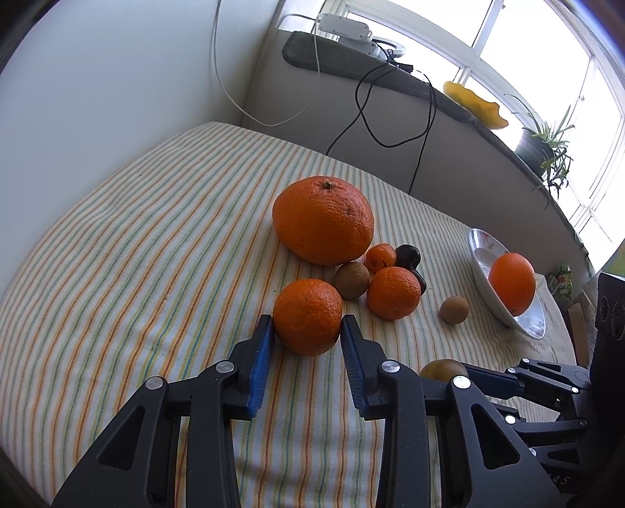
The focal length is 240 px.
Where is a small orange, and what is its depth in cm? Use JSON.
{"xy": [308, 315], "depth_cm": 10.6}
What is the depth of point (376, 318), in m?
0.159
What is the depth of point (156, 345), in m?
0.098
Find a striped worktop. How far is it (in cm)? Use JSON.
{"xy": [137, 242], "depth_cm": 13.3}
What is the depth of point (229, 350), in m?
0.113
